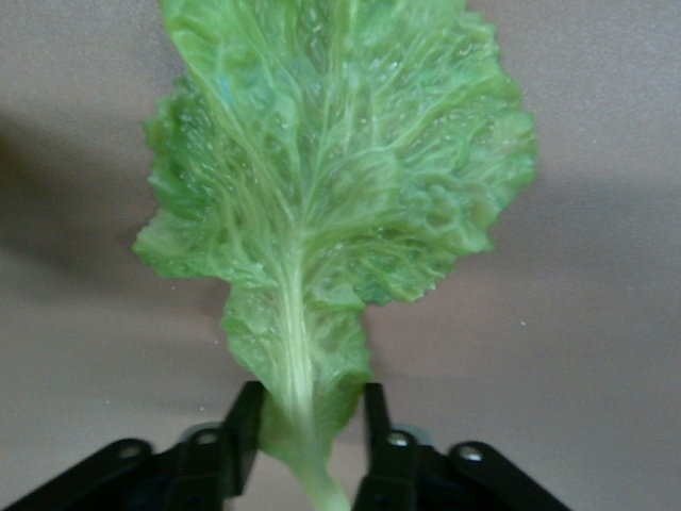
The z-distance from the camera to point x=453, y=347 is 15.7 cm.
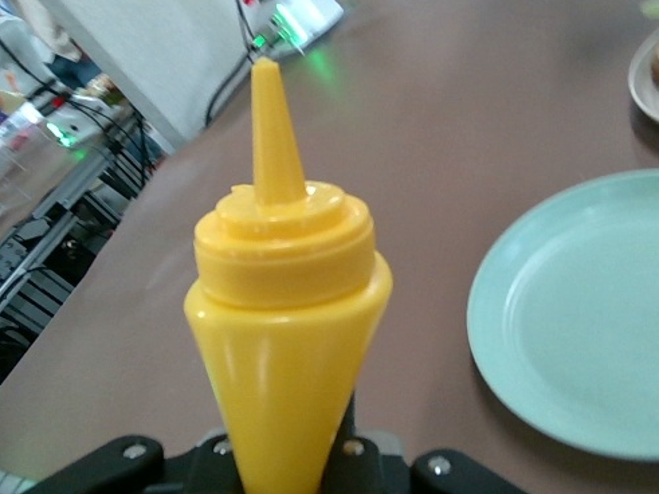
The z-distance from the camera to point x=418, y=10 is 86.5 cm.
